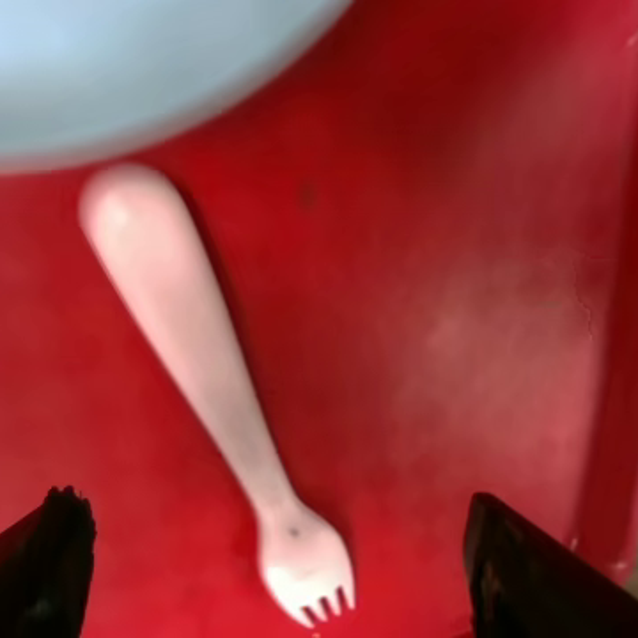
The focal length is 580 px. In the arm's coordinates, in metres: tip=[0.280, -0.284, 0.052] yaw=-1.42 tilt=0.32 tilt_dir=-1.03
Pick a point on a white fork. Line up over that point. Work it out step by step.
White fork: at (199, 355)
Where the gripper would land: (213, 385)
Offset right in the image ≈ -0.004 m
Offset up in the image ≈ 0.009 m
Image right, in the arm's axes = (cos(yaw), sin(yaw)) = (cos(-1.42), sin(-1.42)) = (0.150, -0.989)
Image up, in the arm's axes = (-sin(yaw), cos(yaw)) = (0.989, 0.150)
Move = offset right × image right + offset up × image up = -0.004 × (0.150, -0.989) + 0.009 × (0.989, 0.150) = (0.008, 0.005) m
New position = tip + move = (0.280, -0.284) + (0.008, 0.005) = (0.288, -0.279) m
Distance to move = √(0.008² + 0.005²) = 0.009 m
Lined up before the move (within 0.02 m)? 0.009 < 0.02, so yes
